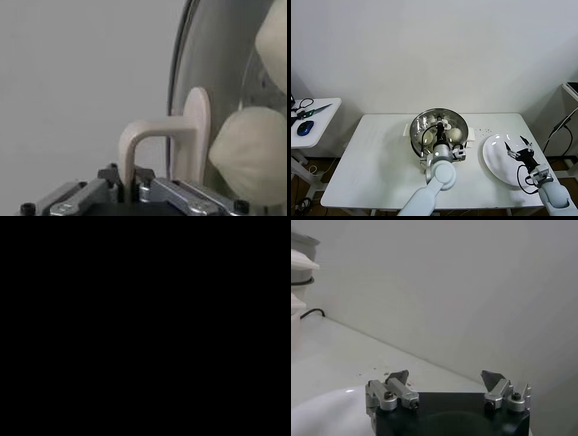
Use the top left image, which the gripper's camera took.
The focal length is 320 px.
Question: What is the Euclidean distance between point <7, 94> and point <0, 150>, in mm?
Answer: 86

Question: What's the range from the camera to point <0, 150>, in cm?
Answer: 47

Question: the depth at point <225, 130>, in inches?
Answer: 11

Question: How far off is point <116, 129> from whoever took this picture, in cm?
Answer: 49

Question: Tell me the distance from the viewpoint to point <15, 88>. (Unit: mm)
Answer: 460

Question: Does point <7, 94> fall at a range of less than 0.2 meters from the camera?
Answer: no

